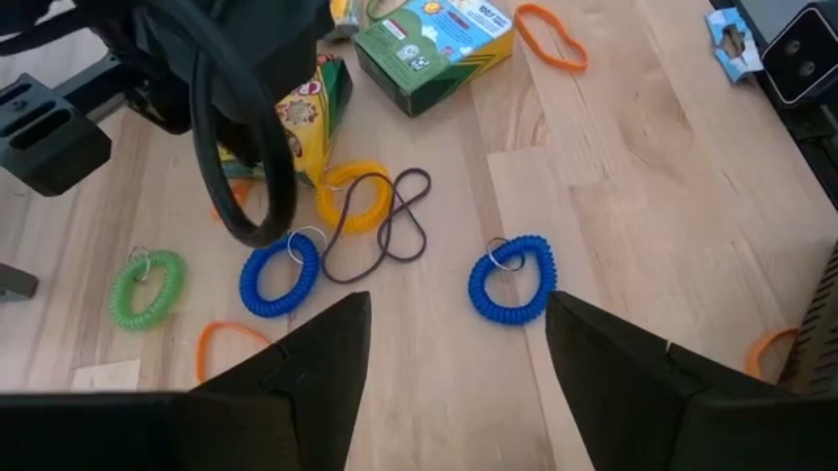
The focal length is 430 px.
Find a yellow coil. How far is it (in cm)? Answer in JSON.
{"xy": [342, 174], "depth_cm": 29.1}
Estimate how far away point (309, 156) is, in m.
0.269
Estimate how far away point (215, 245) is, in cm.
28.1
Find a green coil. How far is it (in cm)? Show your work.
Pixel: (135, 321)
Edge pixels: (126, 329), (164, 252)
Size in the image = sqrt((164 - 126)^2 + (329 - 252)^2) = 86 px
Actual size: about 5.3 cm
Distance = focal length * actual size / size in the image = 430 * 5.3 / 86 = 26.5 cm
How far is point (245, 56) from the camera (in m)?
0.156
